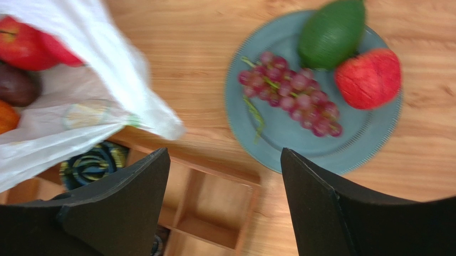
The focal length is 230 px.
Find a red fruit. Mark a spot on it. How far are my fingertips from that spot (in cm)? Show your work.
Where the fingertips would meet: at (224, 153), depth ~ 14.9 cm
Red fruit: at (369, 77), depth ~ 23.9 cm
Forward = object depth - fingertip depth = 23.9 - 14.9 = 9.0 cm
Right of the fingertips ~ 15.2 cm
Down from the fingertips ~ -6.9 cm
Distance = sqrt(forward**2 + right**2 + down**2) = sqrt(9.0**2 + 15.2**2 + (-6.9)**2) = 19.0 cm
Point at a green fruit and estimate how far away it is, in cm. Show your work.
Location: (331, 32)
Edge pixels: (300, 35), (364, 35)
Size in the image = 364 - 300 = 64 px
Real size ~ 7.0 cm
Depth = focal length * real size / size in the image = 230 * 7.0 / 64 = 25.2 cm
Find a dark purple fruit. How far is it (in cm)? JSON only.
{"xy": [16, 85], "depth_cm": 33.6}
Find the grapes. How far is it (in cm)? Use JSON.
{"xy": [291, 99], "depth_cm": 27.3}
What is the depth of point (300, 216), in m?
0.111
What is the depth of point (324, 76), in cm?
30.6
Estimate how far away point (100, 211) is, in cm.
6.9
